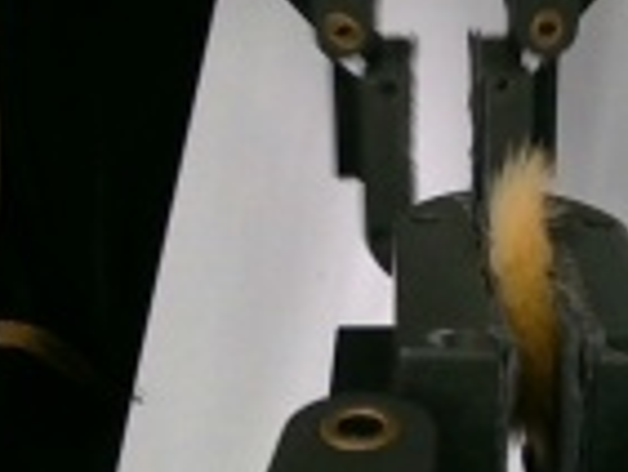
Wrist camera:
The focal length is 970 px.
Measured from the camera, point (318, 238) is 272 mm away.
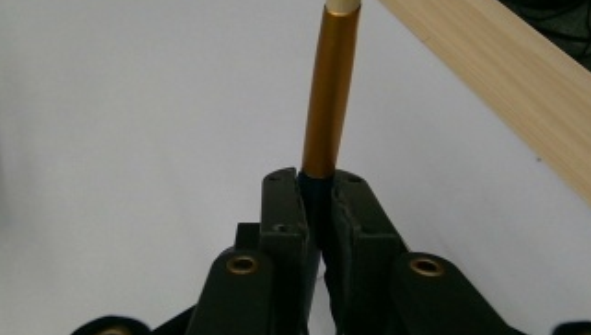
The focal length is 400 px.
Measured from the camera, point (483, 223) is 245 mm away.
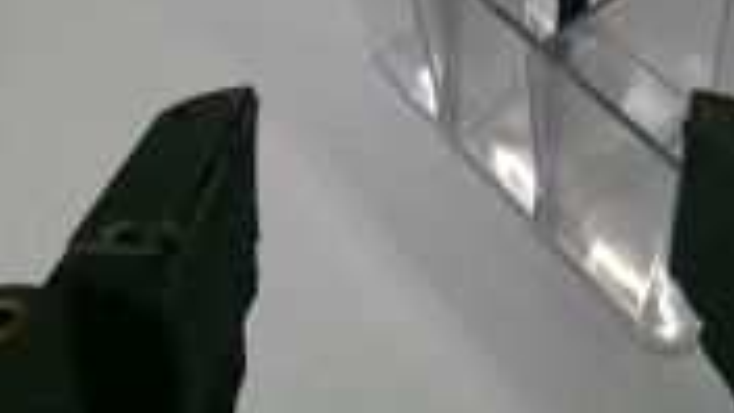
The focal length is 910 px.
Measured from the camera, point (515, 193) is 247 mm away.
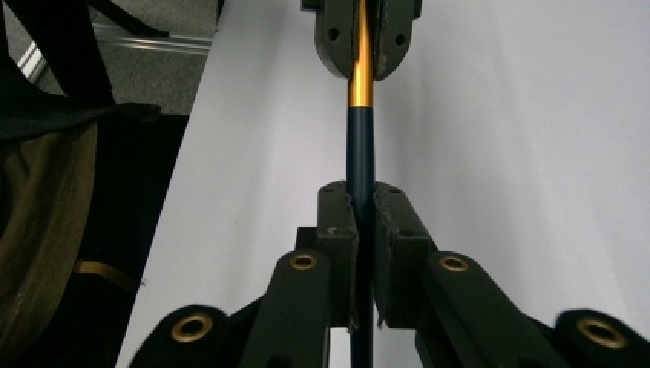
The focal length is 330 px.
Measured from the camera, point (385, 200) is 83 mm away.
